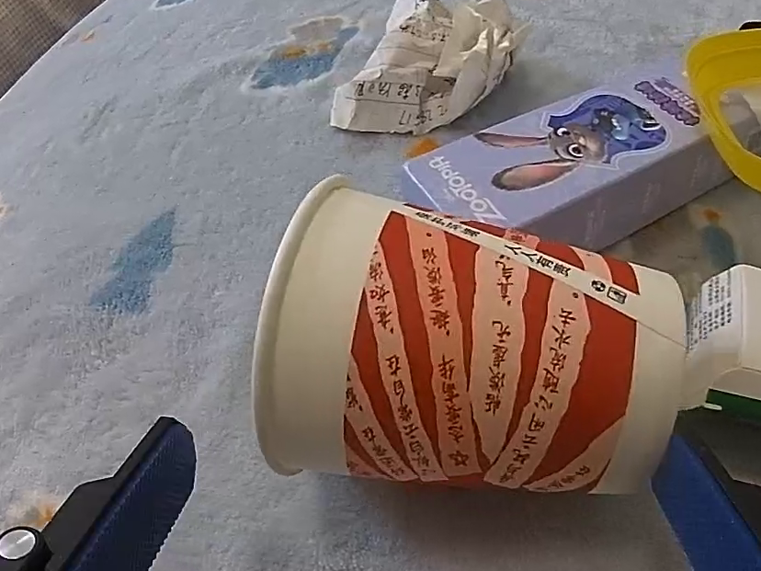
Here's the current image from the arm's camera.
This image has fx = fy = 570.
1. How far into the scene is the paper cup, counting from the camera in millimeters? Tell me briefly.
It's 101 mm away.
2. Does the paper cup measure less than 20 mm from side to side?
no
